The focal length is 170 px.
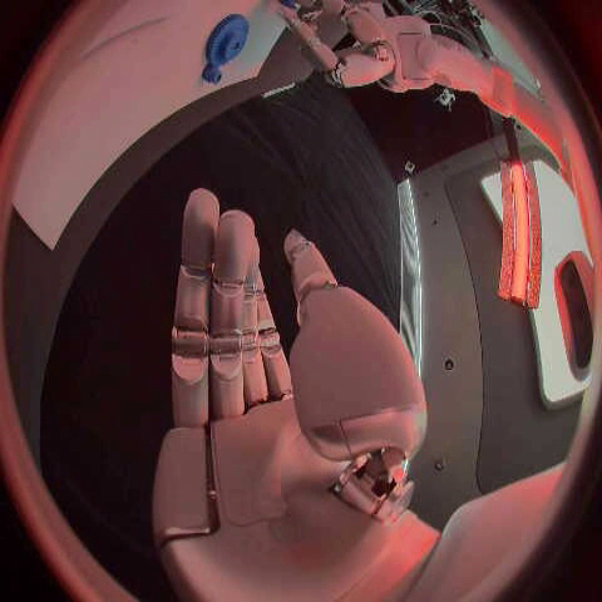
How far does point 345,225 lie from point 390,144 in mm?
2389

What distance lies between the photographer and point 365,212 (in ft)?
4.472

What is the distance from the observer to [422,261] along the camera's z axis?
182.1 centimetres

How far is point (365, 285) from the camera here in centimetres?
121.8

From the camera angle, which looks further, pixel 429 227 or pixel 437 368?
pixel 429 227

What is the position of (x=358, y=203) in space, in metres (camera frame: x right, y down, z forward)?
(0.509, -0.644, 1.262)

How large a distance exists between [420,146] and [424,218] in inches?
43.25

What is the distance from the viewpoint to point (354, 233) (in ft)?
3.823

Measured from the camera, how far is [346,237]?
1084 millimetres

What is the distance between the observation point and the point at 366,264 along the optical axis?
49.92 inches

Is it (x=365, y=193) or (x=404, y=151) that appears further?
(x=404, y=151)

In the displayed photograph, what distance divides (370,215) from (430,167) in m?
2.007

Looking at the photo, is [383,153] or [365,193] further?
[383,153]

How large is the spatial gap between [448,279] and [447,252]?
0.962 ft

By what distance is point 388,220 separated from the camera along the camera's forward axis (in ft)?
6.078

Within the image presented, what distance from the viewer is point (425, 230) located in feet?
6.160

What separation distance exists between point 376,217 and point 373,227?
0.210 m

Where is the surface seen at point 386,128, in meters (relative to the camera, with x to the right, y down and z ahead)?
(1.467, -2.246, 1.971)

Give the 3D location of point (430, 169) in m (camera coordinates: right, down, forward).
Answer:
(2.242, -1.753, 1.970)

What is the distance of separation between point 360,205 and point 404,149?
6.785ft

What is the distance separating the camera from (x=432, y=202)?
6.097 ft
